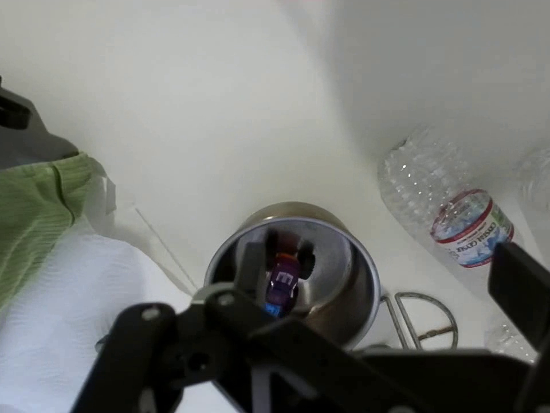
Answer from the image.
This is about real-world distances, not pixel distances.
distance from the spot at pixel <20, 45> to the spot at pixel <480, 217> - 428 millimeters.
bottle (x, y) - <441, 197>
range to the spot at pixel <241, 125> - 398 millimeters.
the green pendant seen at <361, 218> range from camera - Not in this picture.
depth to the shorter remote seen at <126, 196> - Not in view.
